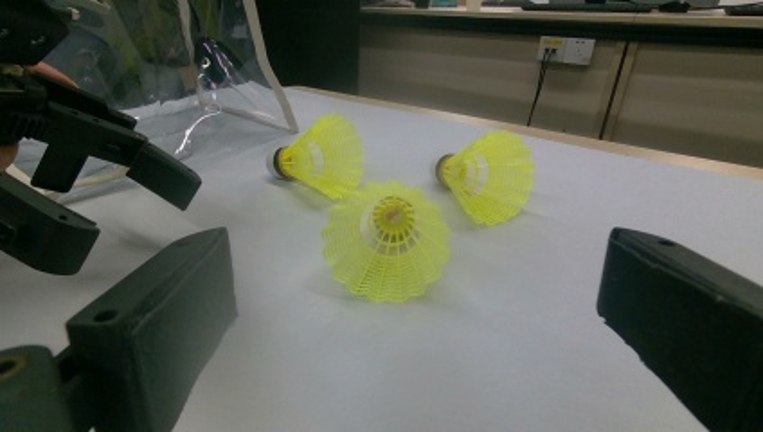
the yellow plastic shuttlecock at <385, 231> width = 65 millimeters
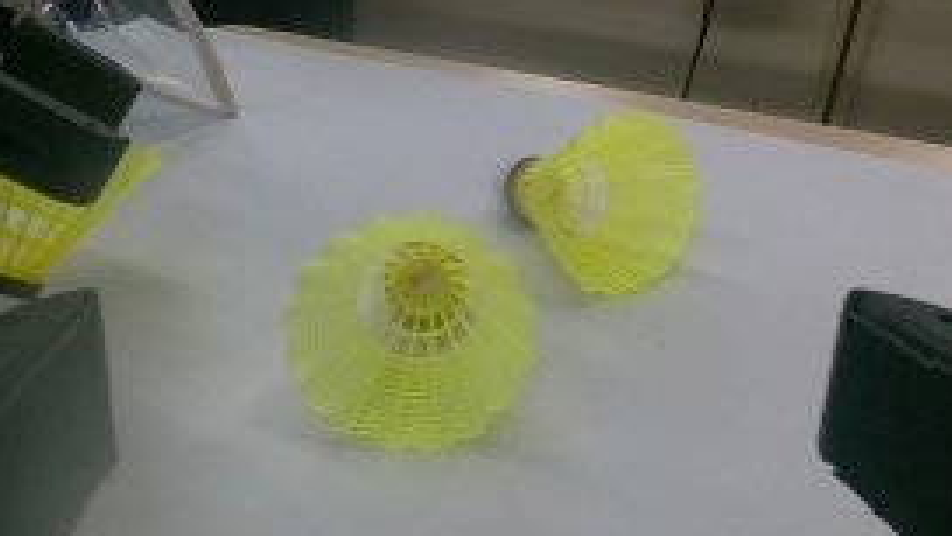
the yellow shuttlecock at <407, 320> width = 64 millimeters
